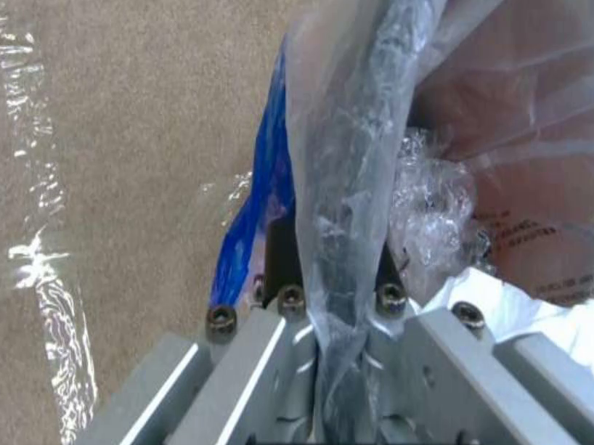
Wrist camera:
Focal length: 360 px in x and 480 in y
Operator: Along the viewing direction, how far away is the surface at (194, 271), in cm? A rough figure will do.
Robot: Approx. 40cm.
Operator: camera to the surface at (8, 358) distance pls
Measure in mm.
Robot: Approx. 342mm.
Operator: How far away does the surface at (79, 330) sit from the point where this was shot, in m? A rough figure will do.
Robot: Approx. 0.36m.
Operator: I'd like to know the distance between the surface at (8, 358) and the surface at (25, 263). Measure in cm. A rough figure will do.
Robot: Approx. 7cm.
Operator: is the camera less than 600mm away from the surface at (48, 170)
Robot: Yes.
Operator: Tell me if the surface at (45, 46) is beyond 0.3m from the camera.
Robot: Yes.
